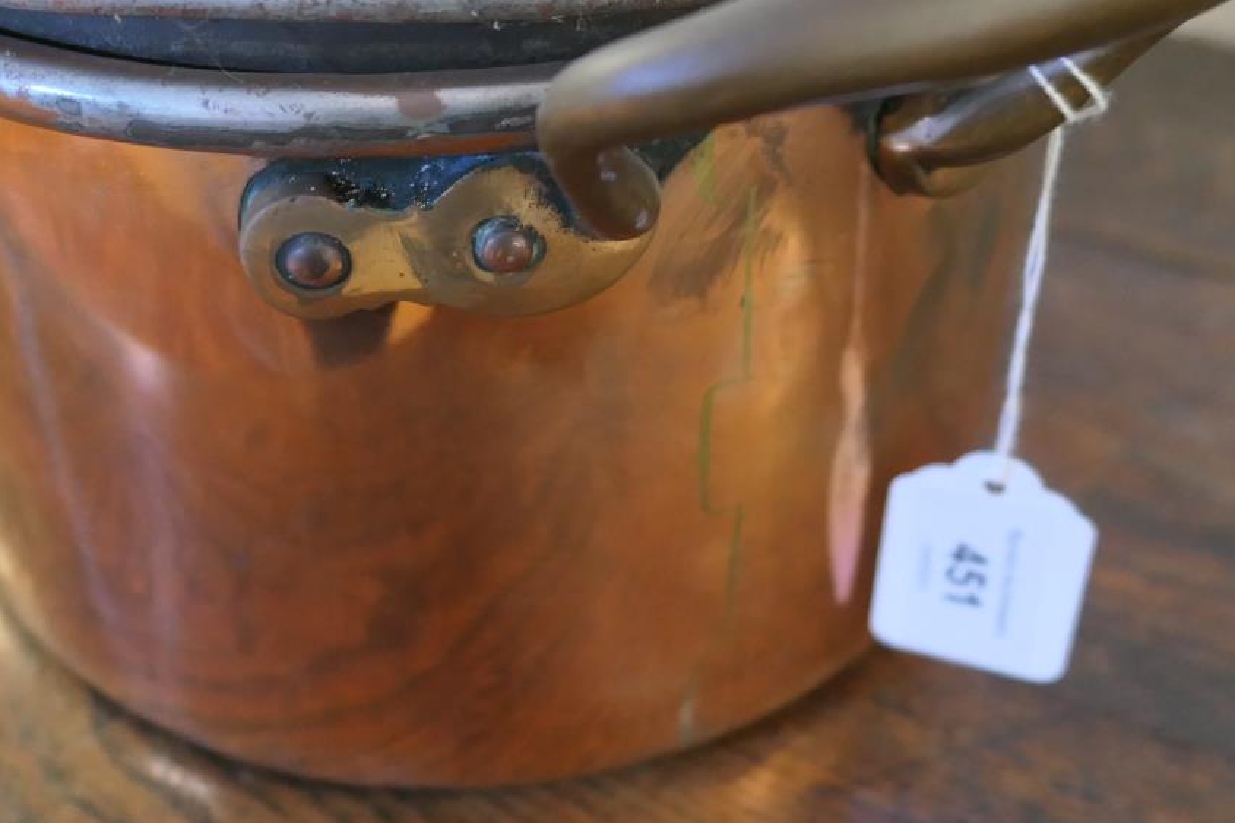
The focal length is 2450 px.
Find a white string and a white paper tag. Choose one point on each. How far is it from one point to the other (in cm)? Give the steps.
White string: pixel (1039, 252), depth: about 47.8 cm
White paper tag: pixel (982, 567), depth: about 47.6 cm
Offset across the image: about 6.2 cm
Depth offset = 47.8 - 47.6 = 0.2 cm
Total distance = sqrt(offset across the image^2 + depth offset^2) = sqrt(6.2^2 + 0.2^2) = 6.2 cm
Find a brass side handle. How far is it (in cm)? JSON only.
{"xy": [912, 35], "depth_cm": 36.3}
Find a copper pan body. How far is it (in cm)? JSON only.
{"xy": [428, 440], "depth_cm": 43.1}
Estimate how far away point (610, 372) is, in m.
0.43
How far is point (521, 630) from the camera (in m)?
0.46
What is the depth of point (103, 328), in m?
0.43
